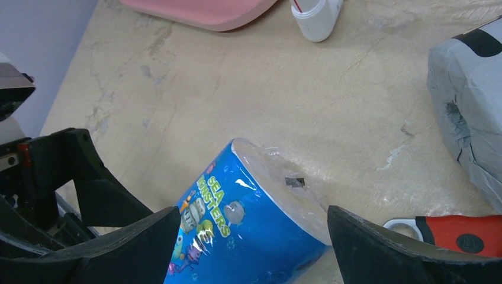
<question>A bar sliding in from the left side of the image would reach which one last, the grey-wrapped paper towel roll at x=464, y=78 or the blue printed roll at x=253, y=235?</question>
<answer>the grey-wrapped paper towel roll</answer>
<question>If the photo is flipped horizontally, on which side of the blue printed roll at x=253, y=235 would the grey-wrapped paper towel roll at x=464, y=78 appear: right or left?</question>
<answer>left</answer>
